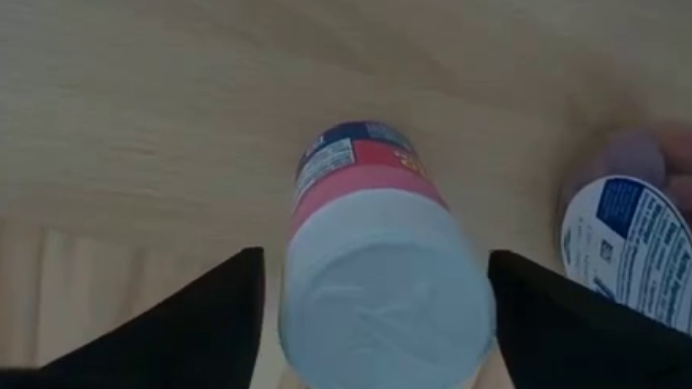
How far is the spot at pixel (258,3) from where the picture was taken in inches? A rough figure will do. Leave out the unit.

6

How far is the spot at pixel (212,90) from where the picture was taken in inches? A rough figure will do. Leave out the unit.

6

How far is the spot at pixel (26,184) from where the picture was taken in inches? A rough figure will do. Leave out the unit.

6

